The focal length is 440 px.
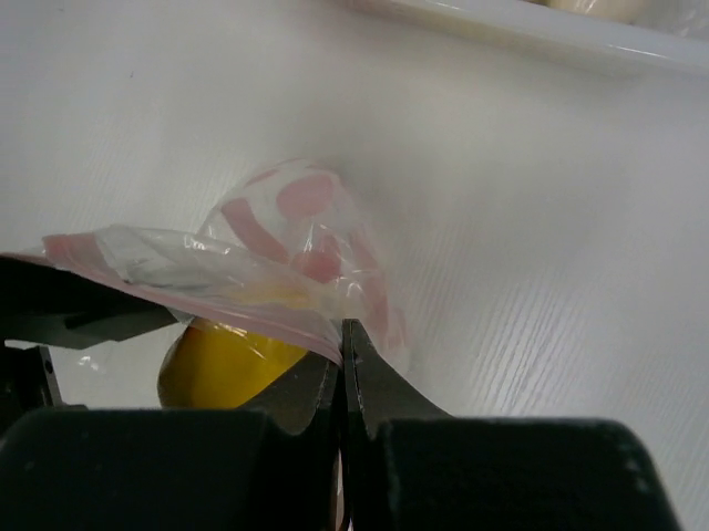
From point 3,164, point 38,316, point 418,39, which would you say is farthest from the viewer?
point 3,164

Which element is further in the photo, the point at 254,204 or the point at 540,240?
the point at 254,204

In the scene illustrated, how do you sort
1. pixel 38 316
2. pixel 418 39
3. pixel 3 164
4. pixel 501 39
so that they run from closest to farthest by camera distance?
pixel 38 316 < pixel 501 39 < pixel 418 39 < pixel 3 164

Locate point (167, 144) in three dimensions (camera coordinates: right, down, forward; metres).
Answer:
(-0.146, -0.098, 0.337)

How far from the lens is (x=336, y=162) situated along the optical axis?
0.315m

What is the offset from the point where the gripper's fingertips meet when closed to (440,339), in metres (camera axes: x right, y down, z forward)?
(0.064, 0.029, 0.155)

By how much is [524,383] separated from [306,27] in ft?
0.980

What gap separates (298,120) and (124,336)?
0.643ft

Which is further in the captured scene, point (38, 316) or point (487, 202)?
point (487, 202)

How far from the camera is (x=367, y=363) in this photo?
0.104m

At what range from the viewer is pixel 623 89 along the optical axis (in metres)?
0.282

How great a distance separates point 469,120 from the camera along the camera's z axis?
299 millimetres

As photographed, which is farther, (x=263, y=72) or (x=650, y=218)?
(x=263, y=72)

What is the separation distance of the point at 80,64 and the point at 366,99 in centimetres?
23.9

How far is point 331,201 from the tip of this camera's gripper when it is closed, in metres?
0.173

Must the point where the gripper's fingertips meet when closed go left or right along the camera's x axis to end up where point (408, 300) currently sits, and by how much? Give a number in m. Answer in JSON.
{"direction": "right", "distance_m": 0.042}

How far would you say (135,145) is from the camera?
0.342 metres

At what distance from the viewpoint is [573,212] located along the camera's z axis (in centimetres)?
28.8

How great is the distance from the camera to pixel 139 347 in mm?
345

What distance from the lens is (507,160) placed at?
295 millimetres

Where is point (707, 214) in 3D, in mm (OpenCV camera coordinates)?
(226, -35, 275)

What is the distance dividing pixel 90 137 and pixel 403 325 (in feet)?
0.959

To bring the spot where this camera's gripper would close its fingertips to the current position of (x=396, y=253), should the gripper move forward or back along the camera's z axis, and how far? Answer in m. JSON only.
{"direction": "forward", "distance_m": 0.159}

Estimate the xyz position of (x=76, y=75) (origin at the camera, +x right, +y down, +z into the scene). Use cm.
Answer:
(-22.6, -15.8, 35.0)

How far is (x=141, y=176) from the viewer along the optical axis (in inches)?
13.44

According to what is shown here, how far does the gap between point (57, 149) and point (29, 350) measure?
0.796 feet

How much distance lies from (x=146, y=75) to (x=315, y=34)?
5.45 inches
